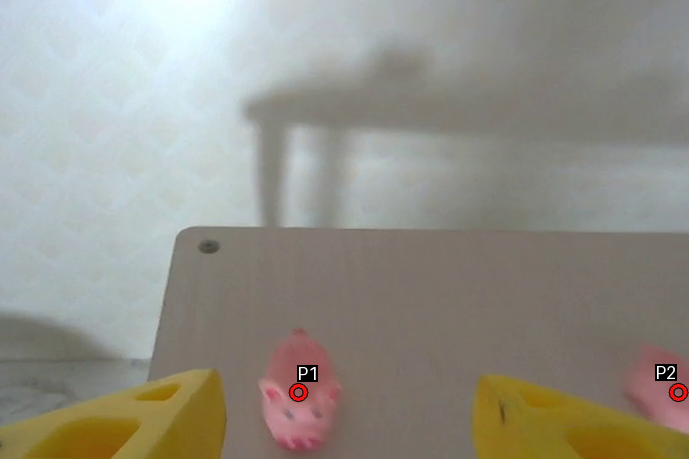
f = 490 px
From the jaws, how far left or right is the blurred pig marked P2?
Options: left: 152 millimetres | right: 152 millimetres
right: 152 millimetres
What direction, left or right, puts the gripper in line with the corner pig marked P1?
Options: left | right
left
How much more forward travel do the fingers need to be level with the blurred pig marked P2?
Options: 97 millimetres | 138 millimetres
97 millimetres
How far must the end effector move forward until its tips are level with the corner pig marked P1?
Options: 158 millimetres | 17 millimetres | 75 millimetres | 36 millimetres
75 millimetres
